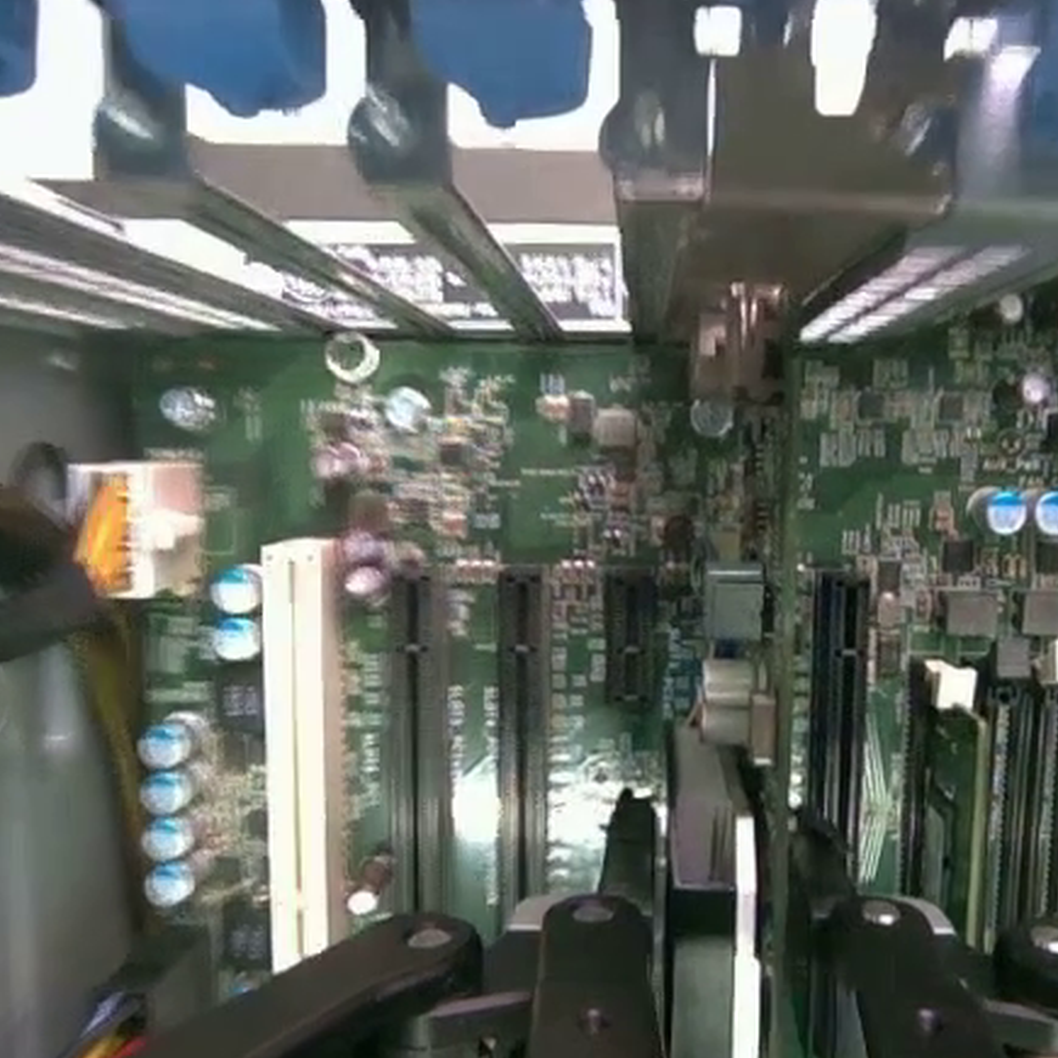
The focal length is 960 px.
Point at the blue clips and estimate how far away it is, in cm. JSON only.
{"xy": [477, 27], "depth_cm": 6.3}
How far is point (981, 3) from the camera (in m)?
0.068
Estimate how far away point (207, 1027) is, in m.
0.081
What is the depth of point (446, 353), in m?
0.183
